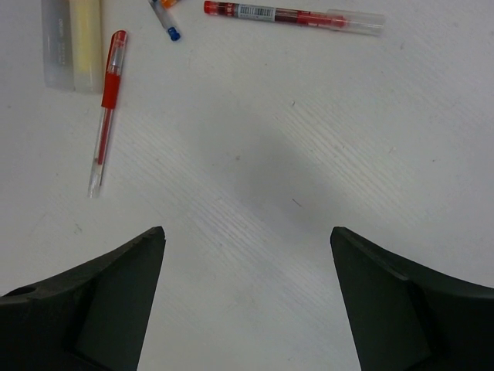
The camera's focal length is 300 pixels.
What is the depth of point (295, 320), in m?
0.272
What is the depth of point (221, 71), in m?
0.253
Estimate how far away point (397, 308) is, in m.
0.084
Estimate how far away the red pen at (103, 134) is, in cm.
26.4
